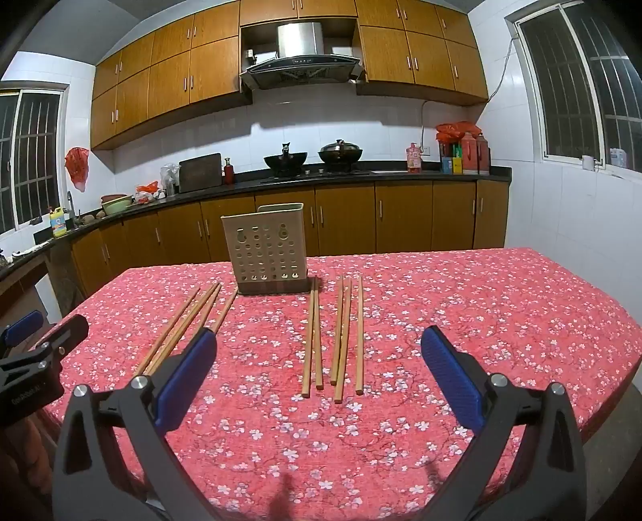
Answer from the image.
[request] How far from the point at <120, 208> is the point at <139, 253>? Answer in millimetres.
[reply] 594 mm.
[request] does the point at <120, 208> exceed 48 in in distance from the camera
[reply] Yes.
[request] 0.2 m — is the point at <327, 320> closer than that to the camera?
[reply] No.
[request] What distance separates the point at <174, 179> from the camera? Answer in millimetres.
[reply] 1816 mm.
